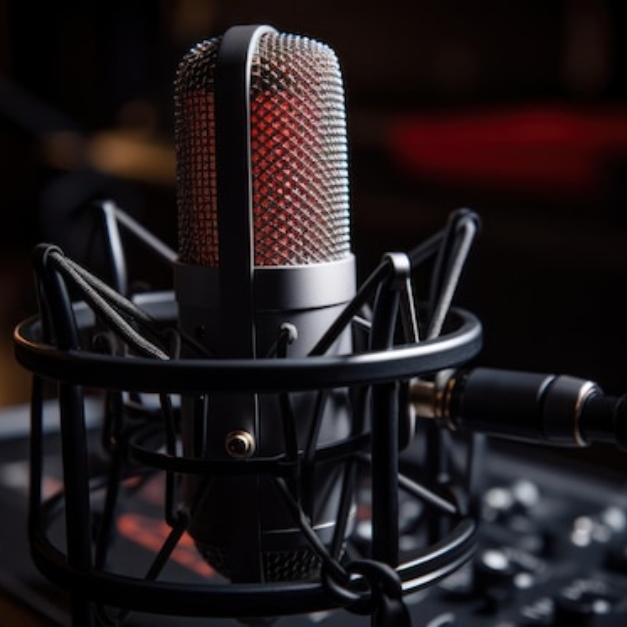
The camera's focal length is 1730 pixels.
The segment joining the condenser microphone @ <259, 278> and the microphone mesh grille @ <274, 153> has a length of 3.8 centimetres.
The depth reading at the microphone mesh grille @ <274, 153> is 52.8 centimetres.
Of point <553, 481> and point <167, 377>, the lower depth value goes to point <167, 377>.
